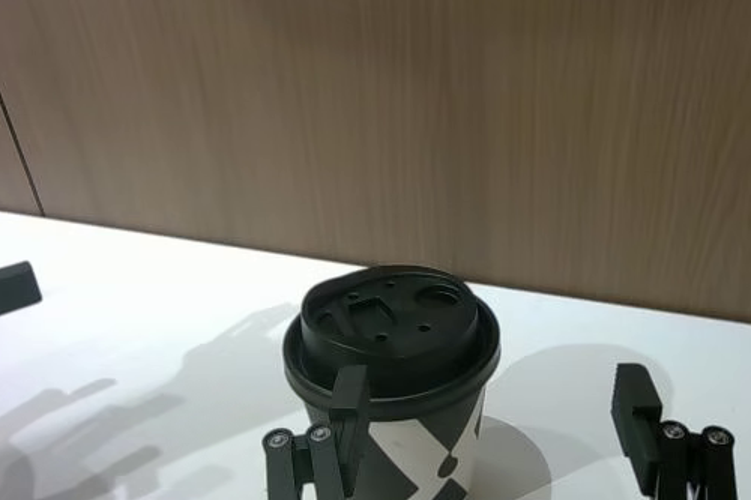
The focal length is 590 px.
For the cup lid at pixel (410, 323), the width is 3.4 inches.
